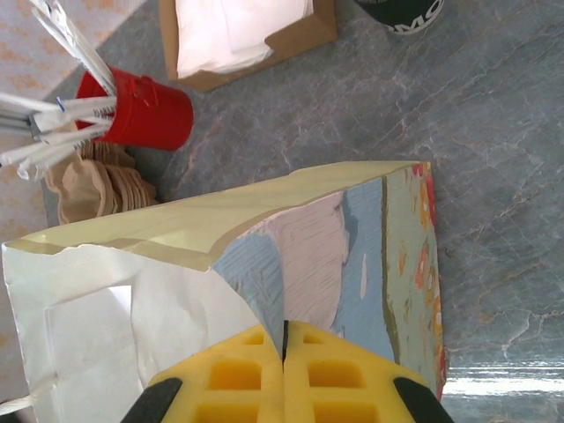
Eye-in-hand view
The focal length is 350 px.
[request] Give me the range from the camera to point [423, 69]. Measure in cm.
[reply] From where the picture was taken, point [423, 69] is about 32.4 cm away.
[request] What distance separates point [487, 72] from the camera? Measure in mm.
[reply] The estimated depth of point [487, 72] from the camera is 296 mm.
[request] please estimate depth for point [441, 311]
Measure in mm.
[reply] Point [441, 311] appears at a camera distance of 319 mm.
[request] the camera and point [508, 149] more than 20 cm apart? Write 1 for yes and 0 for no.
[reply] 1
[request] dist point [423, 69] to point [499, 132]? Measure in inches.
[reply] distance from point [423, 69] to point [499, 132] is roughly 3.6 in
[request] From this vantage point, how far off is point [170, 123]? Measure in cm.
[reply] Point [170, 123] sits 45.9 cm from the camera.
